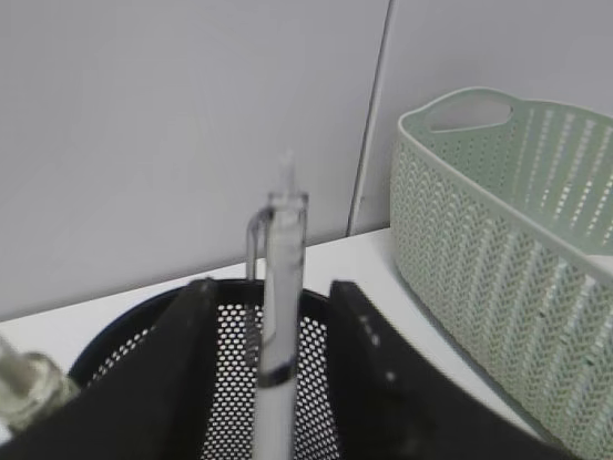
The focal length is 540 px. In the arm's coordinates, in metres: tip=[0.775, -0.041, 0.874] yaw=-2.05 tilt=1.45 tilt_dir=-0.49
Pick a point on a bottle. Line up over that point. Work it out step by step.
Bottle: at (30, 387)
Where the gripper would land: (271, 334)
Gap right in the image ≈ -0.045 m
Gap up in the image ≈ -0.018 m
Image right, in the arm's axes = (cos(yaw), sin(yaw)) = (cos(-2.05), sin(-2.05)) = (-0.461, -0.887)
Image up, in the arm's axes = (-sin(yaw), cos(yaw)) = (0.887, -0.461)
Move = gap right * image right + gap up * image up = -0.045 * (-0.461, -0.887) + (-0.018) * (0.887, -0.461) = (0.005, 0.048) m
Goal = tip + move = (0.775, -0.041) + (0.005, 0.048) = (0.780, 0.007) m
Length of the move = sqrt(0.005^2 + 0.048^2) = 0.048 m
Lined up before moving (within 0.02 m)? 0.048 >= 0.02, so no
